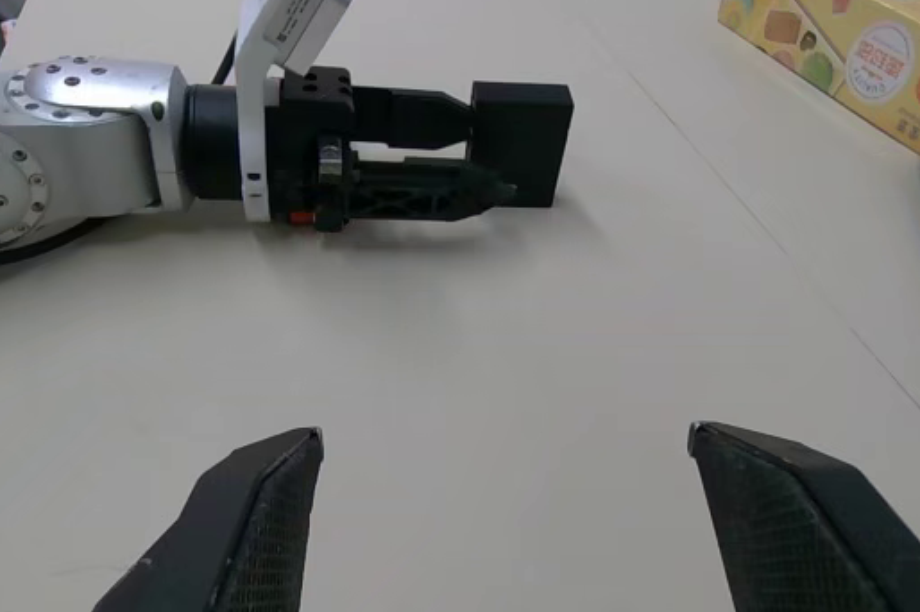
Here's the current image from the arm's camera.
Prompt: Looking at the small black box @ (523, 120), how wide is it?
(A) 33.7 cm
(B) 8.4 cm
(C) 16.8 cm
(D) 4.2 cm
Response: (D)

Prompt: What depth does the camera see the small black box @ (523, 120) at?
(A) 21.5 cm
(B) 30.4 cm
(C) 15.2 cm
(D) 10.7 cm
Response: (B)

